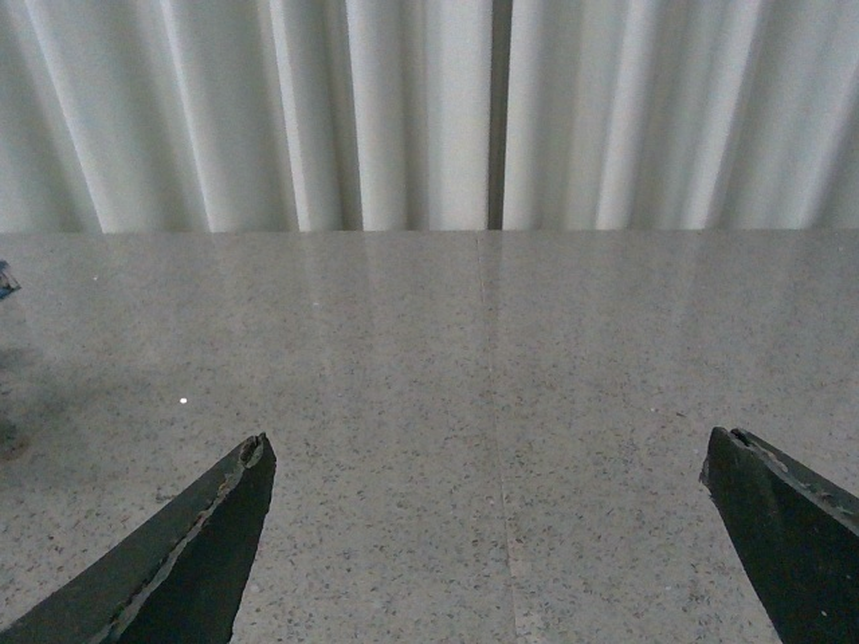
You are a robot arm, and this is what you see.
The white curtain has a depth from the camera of 62.8 cm.
